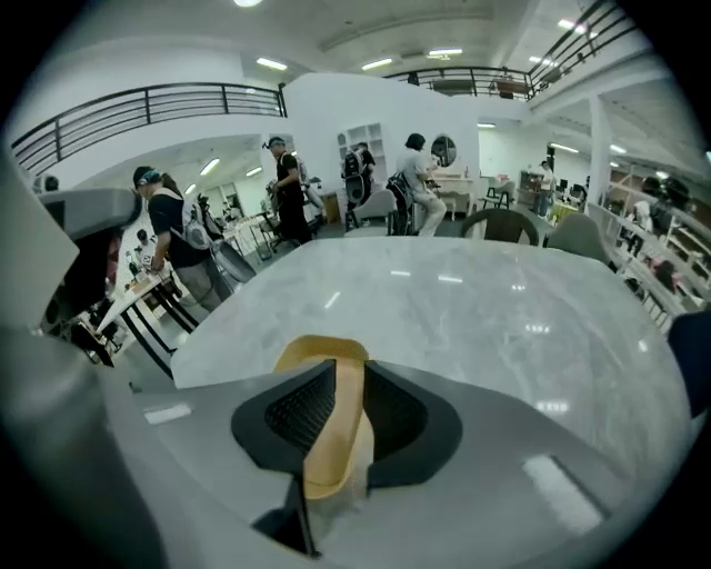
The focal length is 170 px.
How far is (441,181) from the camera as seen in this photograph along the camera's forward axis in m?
2.300

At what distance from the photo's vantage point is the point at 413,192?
5.809 feet

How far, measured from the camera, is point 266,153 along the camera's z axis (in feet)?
9.271

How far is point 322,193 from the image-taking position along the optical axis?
11.291 feet

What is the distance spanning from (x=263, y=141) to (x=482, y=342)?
4374 millimetres

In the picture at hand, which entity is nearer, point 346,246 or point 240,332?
point 240,332

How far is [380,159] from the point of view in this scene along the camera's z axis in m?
2.641

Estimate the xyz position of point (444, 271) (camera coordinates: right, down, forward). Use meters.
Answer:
(0.203, -0.019, 0.339)

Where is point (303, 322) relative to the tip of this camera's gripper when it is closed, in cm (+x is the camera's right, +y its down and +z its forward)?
(-7.8, 2.2, 18.2)

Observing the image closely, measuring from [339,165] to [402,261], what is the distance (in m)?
3.520

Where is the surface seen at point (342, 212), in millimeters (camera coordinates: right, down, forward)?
(-180, -1374, 3265)

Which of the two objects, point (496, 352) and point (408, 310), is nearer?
point (496, 352)

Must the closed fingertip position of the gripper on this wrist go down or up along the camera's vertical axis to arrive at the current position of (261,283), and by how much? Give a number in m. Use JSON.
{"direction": "up", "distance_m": 0.044}

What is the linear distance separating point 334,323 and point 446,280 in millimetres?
234

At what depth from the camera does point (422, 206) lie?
74.84 inches

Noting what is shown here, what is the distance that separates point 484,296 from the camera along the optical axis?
258 mm

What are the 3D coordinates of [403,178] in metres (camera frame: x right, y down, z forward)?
(0.604, -1.185, 1.729)

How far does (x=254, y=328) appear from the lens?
0.295m

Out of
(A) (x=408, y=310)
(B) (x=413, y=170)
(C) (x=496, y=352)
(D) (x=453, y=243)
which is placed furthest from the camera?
(B) (x=413, y=170)

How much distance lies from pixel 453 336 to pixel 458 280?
0.466 feet

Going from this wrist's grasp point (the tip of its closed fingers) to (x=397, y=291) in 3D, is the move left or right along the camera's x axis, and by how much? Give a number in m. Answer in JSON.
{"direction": "right", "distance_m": 0.094}

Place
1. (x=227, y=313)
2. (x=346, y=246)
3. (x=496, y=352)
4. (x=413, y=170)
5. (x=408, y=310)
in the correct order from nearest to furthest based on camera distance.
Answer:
(x=496, y=352) < (x=408, y=310) < (x=227, y=313) < (x=346, y=246) < (x=413, y=170)

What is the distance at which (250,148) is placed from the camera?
326.0 cm

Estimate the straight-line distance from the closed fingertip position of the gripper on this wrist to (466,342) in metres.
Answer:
0.192

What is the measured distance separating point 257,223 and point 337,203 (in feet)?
5.413

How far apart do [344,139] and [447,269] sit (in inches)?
141.42

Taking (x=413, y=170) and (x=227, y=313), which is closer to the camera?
(x=227, y=313)
